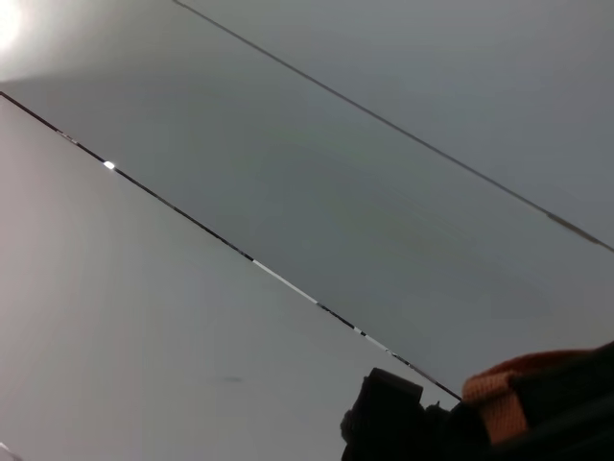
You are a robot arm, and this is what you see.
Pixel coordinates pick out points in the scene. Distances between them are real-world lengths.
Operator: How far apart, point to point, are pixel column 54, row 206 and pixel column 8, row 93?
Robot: 23.3 centimeters
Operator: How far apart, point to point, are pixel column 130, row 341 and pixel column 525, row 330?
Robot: 52.7 centimeters
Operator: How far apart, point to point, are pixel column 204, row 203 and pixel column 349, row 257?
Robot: 25.2 centimeters
